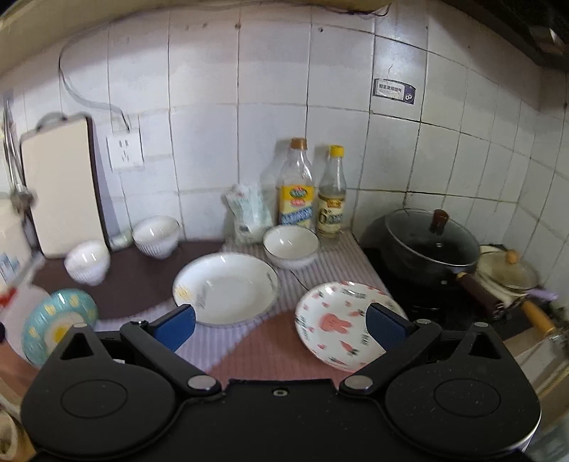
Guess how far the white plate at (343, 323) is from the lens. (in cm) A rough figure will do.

44 centimetres.

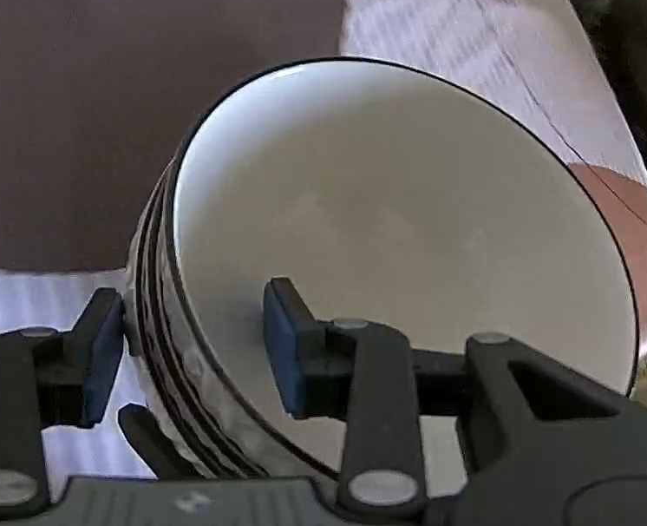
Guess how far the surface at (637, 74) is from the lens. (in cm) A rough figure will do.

64 centimetres.

